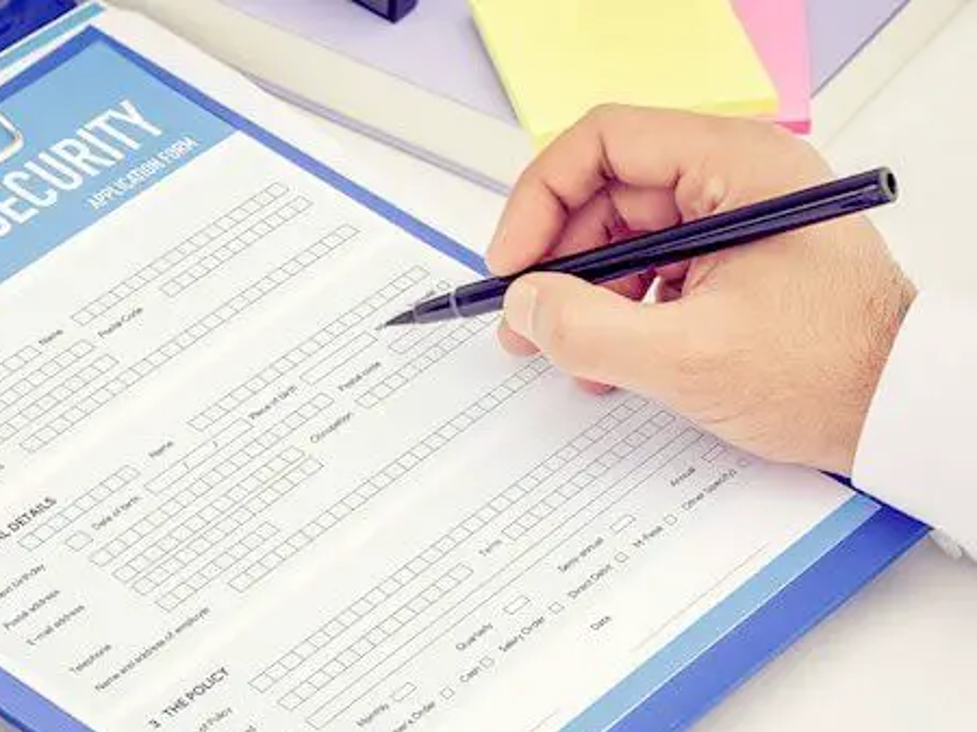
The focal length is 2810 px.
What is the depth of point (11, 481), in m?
0.75
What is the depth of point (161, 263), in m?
0.80
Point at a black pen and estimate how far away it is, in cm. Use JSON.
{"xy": [671, 242], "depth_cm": 74.5}
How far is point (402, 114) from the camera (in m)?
0.84
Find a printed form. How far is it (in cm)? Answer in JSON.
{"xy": [244, 470], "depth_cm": 75.0}
